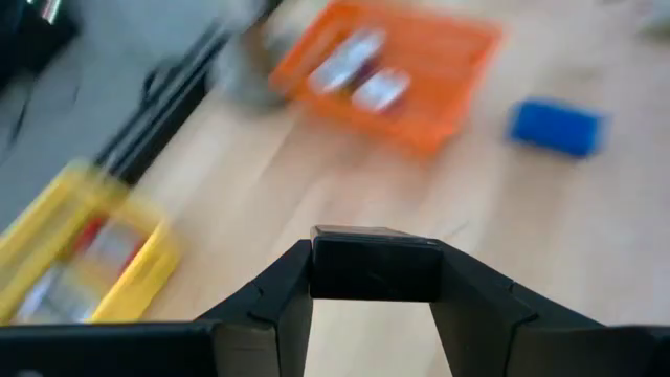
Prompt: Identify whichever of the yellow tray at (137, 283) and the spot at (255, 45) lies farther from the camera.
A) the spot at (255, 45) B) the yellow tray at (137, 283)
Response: A

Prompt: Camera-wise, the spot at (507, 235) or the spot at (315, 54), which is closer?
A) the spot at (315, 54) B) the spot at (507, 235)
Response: B

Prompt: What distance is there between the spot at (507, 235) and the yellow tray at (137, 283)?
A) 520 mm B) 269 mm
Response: B

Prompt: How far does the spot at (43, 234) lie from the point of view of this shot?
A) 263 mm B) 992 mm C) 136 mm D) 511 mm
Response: A

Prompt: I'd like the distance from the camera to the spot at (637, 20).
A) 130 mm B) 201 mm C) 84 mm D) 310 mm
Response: D

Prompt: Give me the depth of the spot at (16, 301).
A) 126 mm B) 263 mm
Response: B

